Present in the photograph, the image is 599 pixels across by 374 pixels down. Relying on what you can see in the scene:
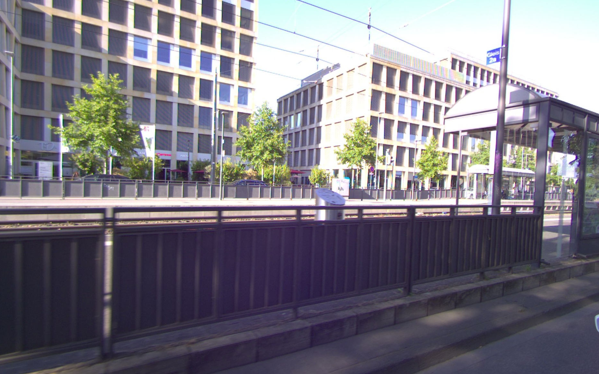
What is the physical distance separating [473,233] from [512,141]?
5.03 metres

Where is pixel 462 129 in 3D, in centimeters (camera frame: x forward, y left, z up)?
(694, -359, 121)

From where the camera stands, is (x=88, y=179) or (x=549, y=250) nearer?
(x=549, y=250)

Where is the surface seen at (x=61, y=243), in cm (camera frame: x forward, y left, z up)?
(472, 351, -80)

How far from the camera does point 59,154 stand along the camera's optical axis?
3095 centimetres

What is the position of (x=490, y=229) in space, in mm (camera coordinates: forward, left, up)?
(4349, -2647, -572)

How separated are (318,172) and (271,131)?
1632 centimetres

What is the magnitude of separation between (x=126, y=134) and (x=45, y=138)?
770 inches

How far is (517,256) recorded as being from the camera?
4769 mm

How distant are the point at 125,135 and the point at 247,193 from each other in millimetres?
13209

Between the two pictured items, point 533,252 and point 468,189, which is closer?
point 533,252

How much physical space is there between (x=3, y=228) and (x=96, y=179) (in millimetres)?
7027

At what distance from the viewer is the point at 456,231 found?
3945mm

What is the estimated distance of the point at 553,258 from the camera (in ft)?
17.5

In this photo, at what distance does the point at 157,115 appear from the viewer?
4229 centimetres

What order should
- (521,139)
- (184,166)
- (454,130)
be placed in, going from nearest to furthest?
(454,130) → (521,139) → (184,166)

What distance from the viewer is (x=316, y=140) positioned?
57.3 meters

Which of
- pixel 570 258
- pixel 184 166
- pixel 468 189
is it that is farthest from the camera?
pixel 184 166

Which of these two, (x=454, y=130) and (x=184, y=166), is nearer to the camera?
(x=454, y=130)

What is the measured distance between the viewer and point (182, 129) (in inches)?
1729

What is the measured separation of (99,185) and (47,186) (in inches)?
74.2

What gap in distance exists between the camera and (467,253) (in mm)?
4070

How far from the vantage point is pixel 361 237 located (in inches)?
124
